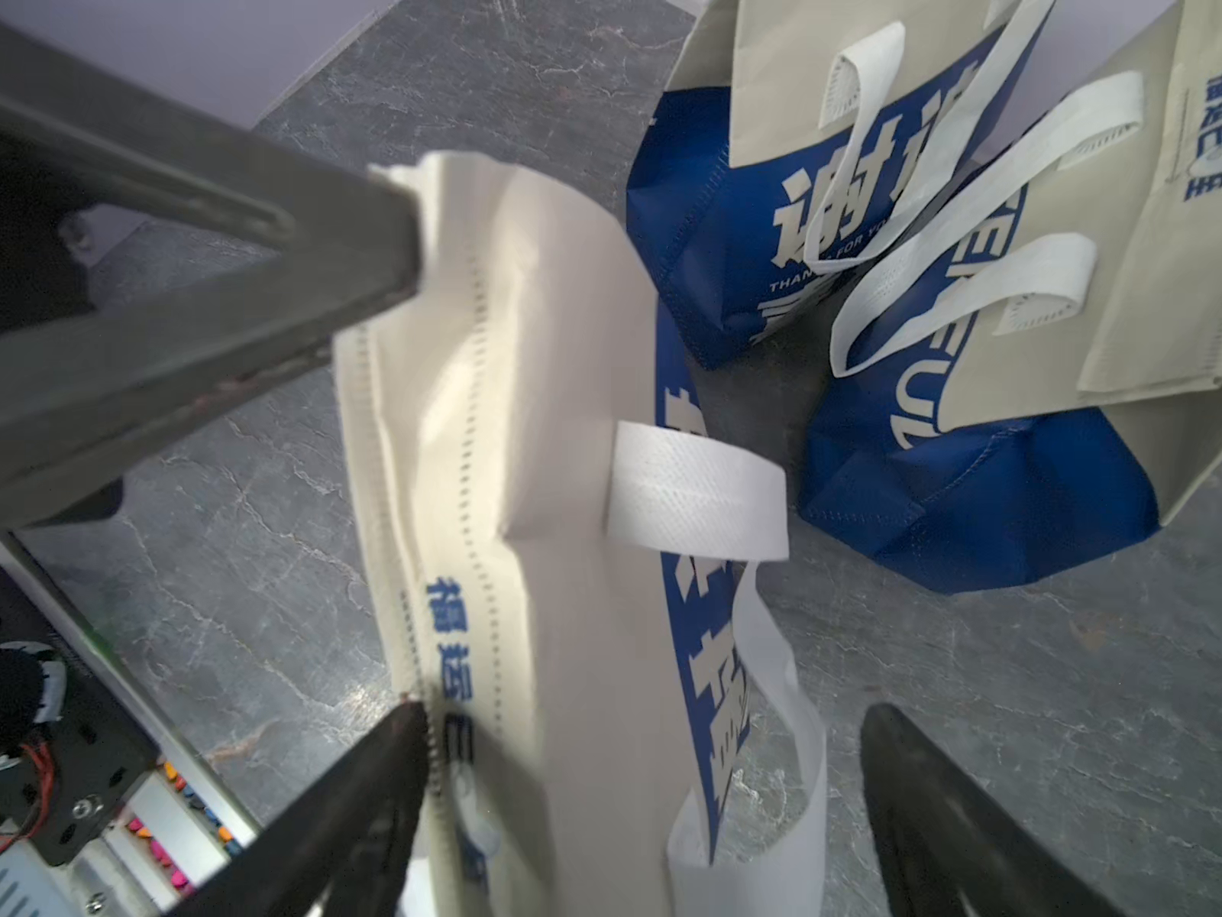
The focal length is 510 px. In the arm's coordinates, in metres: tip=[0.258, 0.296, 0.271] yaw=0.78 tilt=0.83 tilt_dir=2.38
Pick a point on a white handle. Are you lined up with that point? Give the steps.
White handle: pixel (1101, 112)
Spot straight below the gripper: (651, 681)
Gap right in the picture ≈ 0.174 m
Gap up in the picture ≈ 0.198 m
Picture right, in the arm's axes = (cos(yaw), sin(yaw)) = (cos(0.78), sin(0.78)) = (0.711, 0.703)
Picture up, in the arm's axes = (-sin(yaw), cos(yaw)) = (-0.703, 0.711)
Move = gap right × picture right + gap up × picture up = 0.174 × (0.711, 0.703) + 0.198 × (-0.703, 0.711) = (-0.015, 0.263) m
Target = tip + move = (0.258, 0.296) + (-0.015, 0.263) = (0.243, 0.559) m
Distance to move = √((-0.015)² + 0.263²) = 0.263 m
Lined up (within 0.02 m)? 0.263 ≥ 0.02, so no
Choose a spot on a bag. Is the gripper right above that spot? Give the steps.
Bag: pixel (1045, 396)
Spot straight below the gripper: (651, 681)
Gap right in the picture ≈ 0.125 m
Gap up in the picture ≈ 0.087 m
Picture right, in the arm's axes = (cos(yaw), sin(yaw)) = (cos(0.78), sin(0.78)) = (0.711, 0.703)
Picture up, in the arm's axes = (-sin(yaw), cos(yaw)) = (-0.703, 0.711)
Move = gap right × picture right + gap up × picture up = 0.125 × (0.711, 0.703) + 0.087 × (-0.703, 0.711) = (0.028, 0.150) m
Target = tip + move = (0.258, 0.296) + (0.028, 0.150) = (0.286, 0.446) m
Distance to move = √(0.028² + 0.150²) = 0.153 m
Lined up (within 0.02 m)? 0.153 ≥ 0.02, so no
